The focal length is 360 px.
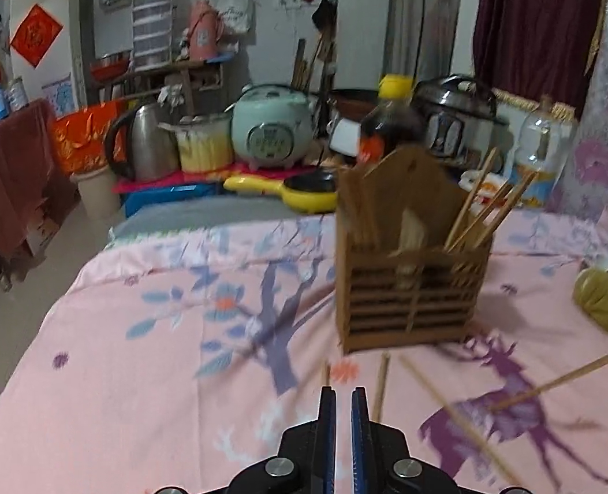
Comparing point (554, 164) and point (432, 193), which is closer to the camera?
point (432, 193)

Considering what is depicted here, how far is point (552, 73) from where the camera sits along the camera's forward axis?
0.629m

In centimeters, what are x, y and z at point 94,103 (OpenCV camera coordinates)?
(-136.0, -98.3, 188.3)

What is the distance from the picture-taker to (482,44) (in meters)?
0.887

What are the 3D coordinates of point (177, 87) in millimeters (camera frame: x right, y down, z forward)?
(-707, -901, 1748)

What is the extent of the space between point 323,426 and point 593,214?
838mm

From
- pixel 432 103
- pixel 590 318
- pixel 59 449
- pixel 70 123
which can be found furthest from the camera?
pixel 70 123

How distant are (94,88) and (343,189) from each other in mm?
2315

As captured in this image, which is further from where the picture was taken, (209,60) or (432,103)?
(209,60)

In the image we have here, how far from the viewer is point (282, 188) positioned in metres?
0.721

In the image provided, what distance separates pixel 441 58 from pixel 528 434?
189.9 cm

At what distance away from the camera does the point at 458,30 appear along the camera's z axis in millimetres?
1096

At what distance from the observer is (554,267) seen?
0.494 m

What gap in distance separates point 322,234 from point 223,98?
180.1 cm

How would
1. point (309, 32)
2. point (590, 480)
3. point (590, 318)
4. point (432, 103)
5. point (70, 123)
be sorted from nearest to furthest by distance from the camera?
point (590, 480) < point (590, 318) < point (432, 103) < point (70, 123) < point (309, 32)

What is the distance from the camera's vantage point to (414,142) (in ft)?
1.133

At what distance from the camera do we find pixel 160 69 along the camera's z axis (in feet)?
5.653

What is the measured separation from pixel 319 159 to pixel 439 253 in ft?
2.298

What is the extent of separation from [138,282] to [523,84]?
3.452 feet

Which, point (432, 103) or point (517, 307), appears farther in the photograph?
point (432, 103)

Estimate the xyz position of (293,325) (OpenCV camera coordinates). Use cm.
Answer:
(-1.2, 8.6, 38.5)

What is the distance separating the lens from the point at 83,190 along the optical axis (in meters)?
1.664

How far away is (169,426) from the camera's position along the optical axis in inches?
10.56
